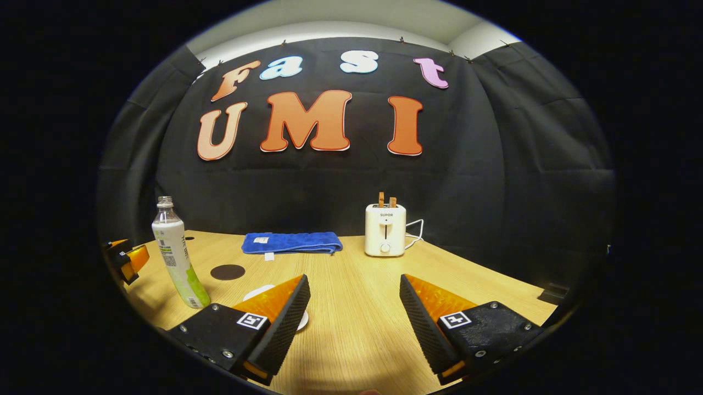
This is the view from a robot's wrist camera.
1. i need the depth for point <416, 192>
82 centimeters
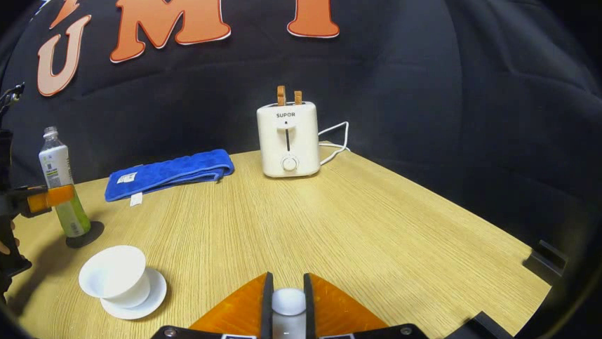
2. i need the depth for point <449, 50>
66 centimeters
